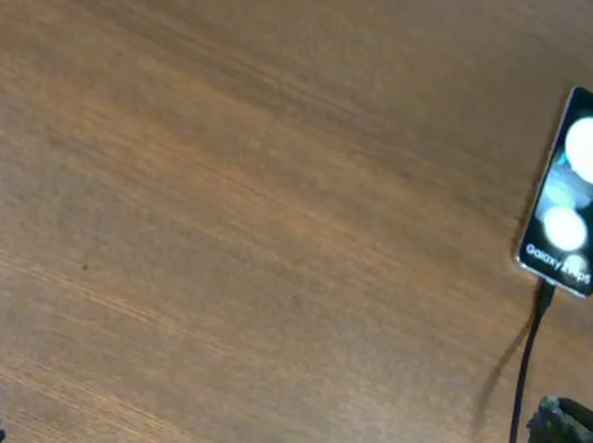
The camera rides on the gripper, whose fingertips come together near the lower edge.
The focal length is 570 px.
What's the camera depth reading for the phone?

around 449 mm

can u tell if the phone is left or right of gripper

right

